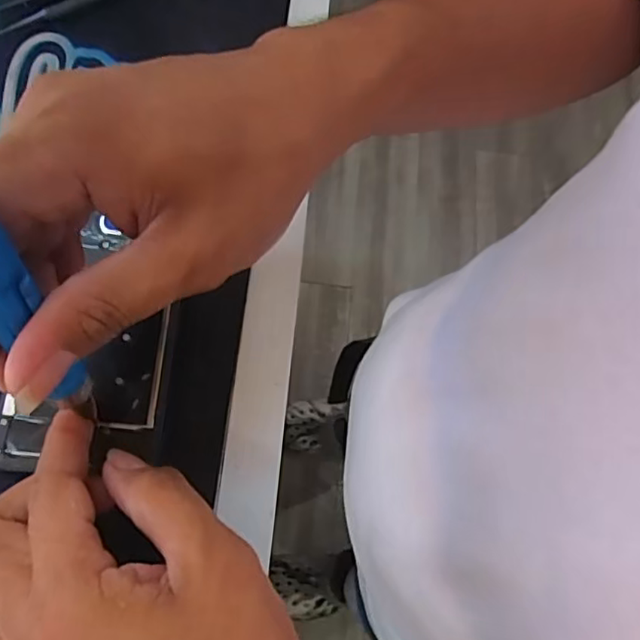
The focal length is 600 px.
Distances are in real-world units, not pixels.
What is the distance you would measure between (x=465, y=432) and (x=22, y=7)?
1.070 feet

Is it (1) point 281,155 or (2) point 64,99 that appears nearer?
(2) point 64,99

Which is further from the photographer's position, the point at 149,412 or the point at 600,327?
the point at 149,412

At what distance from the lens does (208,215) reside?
0.173m

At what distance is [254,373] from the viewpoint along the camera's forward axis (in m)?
0.280

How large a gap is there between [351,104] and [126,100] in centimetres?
7.9

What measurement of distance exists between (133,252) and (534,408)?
0.499ft

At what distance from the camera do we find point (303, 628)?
1.162m

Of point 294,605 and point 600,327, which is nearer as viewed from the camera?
point 600,327

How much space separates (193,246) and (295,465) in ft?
3.786

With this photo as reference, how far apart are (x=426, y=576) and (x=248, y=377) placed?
12.3 centimetres

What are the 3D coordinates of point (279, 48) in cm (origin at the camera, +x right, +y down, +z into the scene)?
(-1.4, -9.2, 20.1)

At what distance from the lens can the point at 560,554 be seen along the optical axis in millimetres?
202

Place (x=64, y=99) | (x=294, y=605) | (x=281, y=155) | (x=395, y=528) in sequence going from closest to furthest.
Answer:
(x=64, y=99) → (x=281, y=155) → (x=395, y=528) → (x=294, y=605)

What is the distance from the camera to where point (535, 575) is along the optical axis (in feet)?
0.694

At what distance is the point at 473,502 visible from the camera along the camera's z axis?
253 mm

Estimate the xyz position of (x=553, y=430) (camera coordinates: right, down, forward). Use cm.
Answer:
(8.0, 3.8, 21.6)

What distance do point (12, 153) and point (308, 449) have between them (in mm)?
1157

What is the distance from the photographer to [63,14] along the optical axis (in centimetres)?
32.5

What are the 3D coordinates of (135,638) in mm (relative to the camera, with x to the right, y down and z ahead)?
(-54, 93, 175)

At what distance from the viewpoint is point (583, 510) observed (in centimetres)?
19.7

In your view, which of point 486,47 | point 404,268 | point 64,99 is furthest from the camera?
point 404,268

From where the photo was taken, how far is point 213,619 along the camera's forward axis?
184 mm
